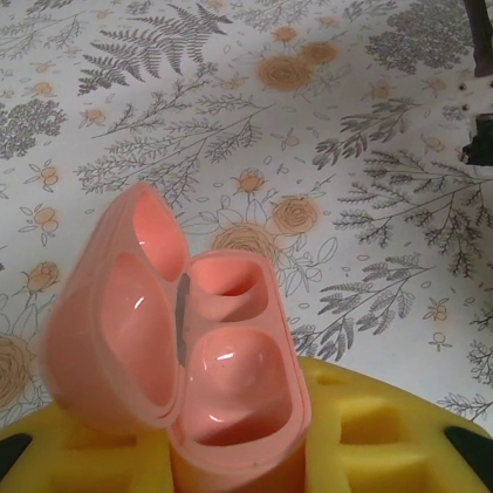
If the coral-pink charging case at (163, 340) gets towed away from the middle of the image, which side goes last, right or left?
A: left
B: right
B: right
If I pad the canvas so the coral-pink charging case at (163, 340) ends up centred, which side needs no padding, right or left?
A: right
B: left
A: right
